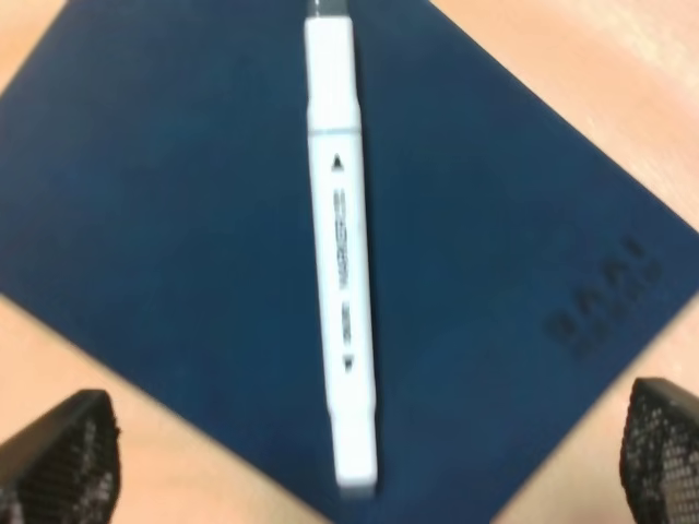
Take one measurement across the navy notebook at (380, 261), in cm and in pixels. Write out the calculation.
Real span ≈ 20.5 cm
Endpoints: (48, 31), (590, 407)
Span in pixels = √((590 - 48)² + (407 - 31)²) = 660 px
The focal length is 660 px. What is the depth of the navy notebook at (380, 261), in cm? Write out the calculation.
Distance = focal length · real span / span in pixels = 660 · 20.5 / 660 = 20.5 cm
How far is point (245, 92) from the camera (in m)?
0.198
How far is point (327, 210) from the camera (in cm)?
19.0
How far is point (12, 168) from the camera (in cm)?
20.1
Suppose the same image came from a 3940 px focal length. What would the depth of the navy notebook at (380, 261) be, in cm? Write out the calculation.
Distance = focal length · real span / span in pixels = 3940 · 20.5 / 660 = 122.4 cm
